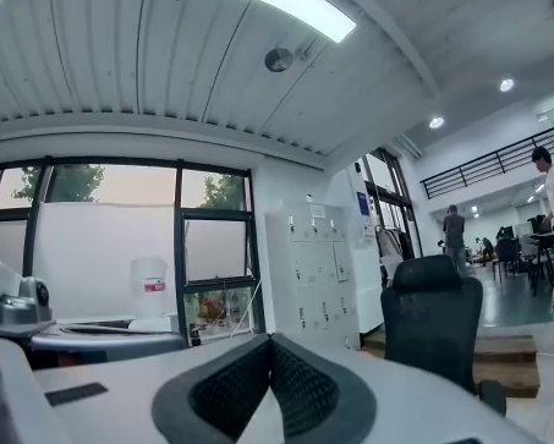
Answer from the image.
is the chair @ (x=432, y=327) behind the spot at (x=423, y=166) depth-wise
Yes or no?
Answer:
no
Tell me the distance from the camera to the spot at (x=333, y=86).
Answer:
5.6 feet
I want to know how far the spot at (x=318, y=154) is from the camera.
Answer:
9.6 feet
